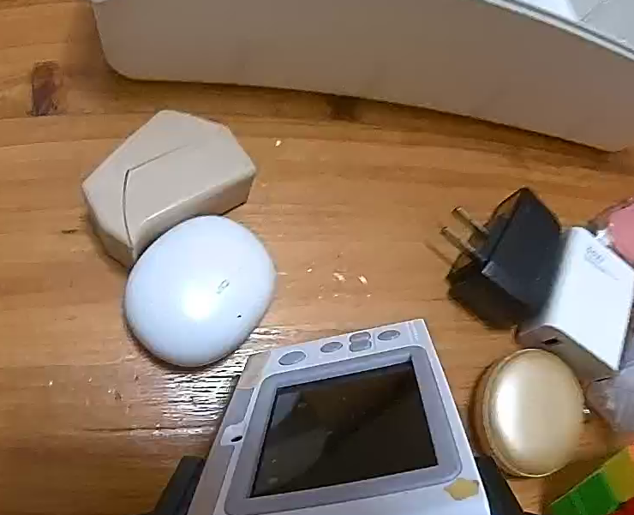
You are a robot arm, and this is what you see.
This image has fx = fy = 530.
(1) Could you estimate how far the spot at (x=320, y=405) is from the camera, in centimetres?
Solution: approx. 12.2 cm
(2) What's the distance to the spot at (x=388, y=456) from the camera position, in centimetres?
Solution: approx. 9.5 cm
(3) So how far away from us is the spot at (x=505, y=152) in this picture, in centimetres?
Solution: approx. 25.4 cm
(4) Which has more distance from the camera: the spot at (x=470, y=373) or the spot at (x=152, y=169)?
Solution: the spot at (x=470, y=373)
(5) How far is the spot at (x=188, y=412) from me, looking through this camera, in centimetres?
Solution: approx. 17.3 cm
(6) How far from the camera would you say the spot at (x=38, y=169) is, in centimetres?
Solution: approx. 18.9 cm
